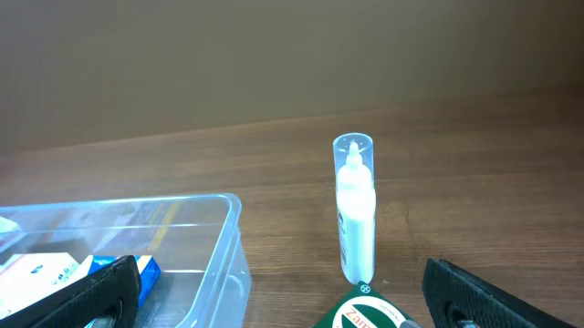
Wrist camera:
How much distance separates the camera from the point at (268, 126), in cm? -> 59.9 centimetres
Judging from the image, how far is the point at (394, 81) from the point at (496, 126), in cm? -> 18.5 centimetres
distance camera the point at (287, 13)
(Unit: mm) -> 506 millimetres
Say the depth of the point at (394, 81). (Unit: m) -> 0.555 metres
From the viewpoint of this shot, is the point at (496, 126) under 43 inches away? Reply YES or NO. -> YES
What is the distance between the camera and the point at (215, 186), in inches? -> 17.8 inches
